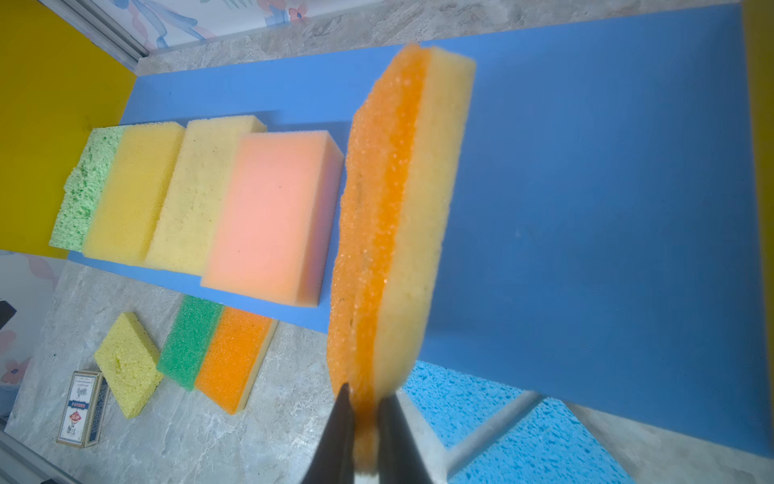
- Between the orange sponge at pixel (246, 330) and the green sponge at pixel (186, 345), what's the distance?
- ~94 mm
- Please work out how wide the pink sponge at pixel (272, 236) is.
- ~72 mm
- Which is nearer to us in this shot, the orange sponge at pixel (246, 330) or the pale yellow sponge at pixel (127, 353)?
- the orange sponge
